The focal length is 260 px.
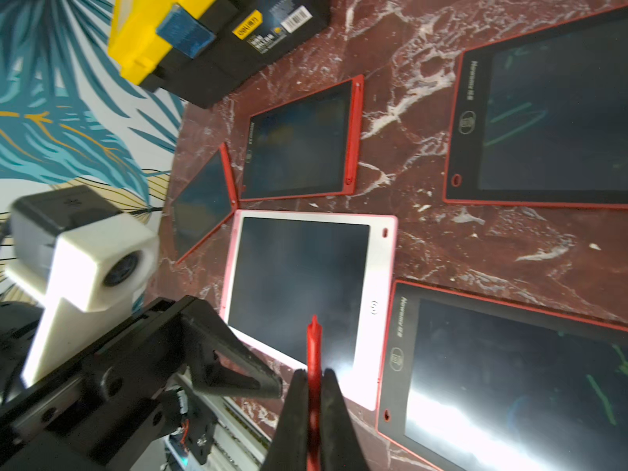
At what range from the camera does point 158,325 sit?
162 mm

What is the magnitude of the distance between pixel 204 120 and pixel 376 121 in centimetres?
42.1

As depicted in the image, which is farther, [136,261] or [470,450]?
[470,450]

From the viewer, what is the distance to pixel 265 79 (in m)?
0.457

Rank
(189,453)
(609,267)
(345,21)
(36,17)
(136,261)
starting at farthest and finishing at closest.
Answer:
(36,17)
(189,453)
(345,21)
(609,267)
(136,261)

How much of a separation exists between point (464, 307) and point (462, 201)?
0.291 ft

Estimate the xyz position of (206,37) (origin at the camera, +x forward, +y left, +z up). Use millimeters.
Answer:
(376, 156, 266)

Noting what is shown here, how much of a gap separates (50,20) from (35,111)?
167mm

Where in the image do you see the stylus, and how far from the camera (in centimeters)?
[313, 339], 8.5 centimeters

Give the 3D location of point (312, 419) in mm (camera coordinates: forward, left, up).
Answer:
(80, 0, -52)

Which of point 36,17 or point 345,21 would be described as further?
point 36,17

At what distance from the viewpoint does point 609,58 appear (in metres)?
0.197

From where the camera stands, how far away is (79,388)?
13.2 centimetres

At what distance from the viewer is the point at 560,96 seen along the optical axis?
8.34 inches

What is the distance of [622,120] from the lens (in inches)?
7.48

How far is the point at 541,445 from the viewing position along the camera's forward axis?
0.647ft

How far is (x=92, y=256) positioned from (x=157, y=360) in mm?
91

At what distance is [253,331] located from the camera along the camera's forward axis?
0.392 metres
